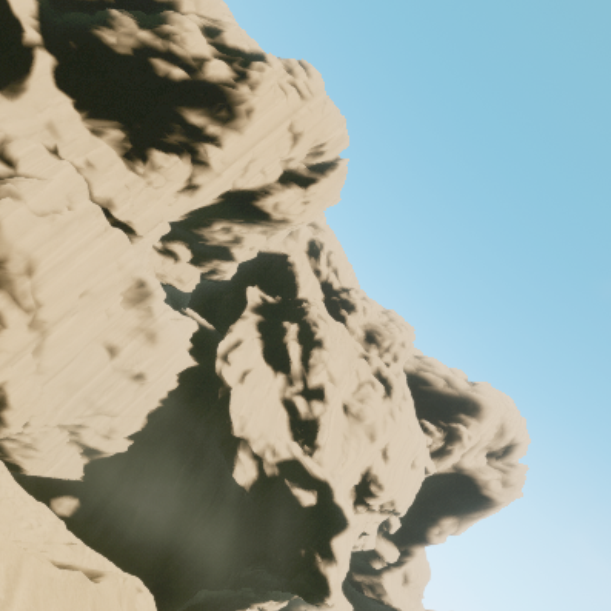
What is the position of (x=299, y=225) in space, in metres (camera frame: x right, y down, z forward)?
(-0.64, -7.26, 47.68)

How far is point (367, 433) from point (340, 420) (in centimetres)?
285

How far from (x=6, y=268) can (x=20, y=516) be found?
14800 millimetres

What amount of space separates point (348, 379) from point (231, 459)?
53.6ft

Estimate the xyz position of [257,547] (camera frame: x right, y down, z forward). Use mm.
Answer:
(-3524, 17888, 34409)

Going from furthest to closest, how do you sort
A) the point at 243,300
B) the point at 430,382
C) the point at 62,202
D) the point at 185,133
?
the point at 430,382 > the point at 243,300 > the point at 185,133 > the point at 62,202

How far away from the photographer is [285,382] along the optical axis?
4437 centimetres

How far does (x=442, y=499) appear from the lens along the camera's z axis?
7257cm

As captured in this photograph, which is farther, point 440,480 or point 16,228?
point 440,480

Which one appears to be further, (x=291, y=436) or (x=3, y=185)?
(x=291, y=436)

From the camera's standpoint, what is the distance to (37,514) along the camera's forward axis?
1602 cm

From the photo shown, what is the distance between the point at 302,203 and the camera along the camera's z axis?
43.1m

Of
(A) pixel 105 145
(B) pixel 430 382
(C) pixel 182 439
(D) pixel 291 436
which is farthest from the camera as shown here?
(B) pixel 430 382

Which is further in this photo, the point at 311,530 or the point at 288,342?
the point at 288,342

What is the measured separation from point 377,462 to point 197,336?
68.3ft

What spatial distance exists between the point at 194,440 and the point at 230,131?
74.4 feet

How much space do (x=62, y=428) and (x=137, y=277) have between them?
36.2ft

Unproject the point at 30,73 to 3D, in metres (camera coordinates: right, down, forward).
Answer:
(-16.08, -13.30, 29.98)

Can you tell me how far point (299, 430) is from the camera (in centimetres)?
4110

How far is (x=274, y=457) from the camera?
36.9m

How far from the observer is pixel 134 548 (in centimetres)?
3276

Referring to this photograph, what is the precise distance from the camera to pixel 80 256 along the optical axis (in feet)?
90.6

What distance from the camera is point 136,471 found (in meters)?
33.6
